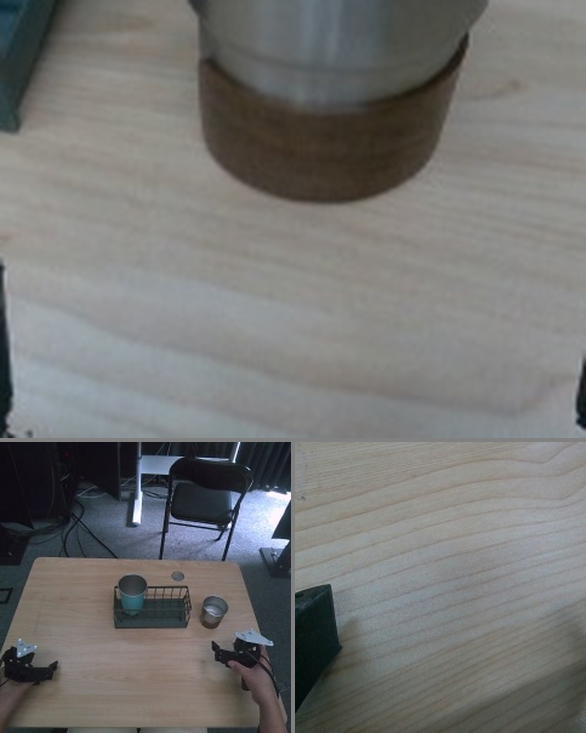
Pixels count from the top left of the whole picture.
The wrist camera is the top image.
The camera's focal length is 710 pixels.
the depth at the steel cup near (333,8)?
14.0 centimeters
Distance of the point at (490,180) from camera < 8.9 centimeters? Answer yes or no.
no
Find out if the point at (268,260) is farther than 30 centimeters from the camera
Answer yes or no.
no
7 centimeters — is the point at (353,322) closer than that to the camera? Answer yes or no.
no
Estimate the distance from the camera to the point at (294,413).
14.7 centimeters
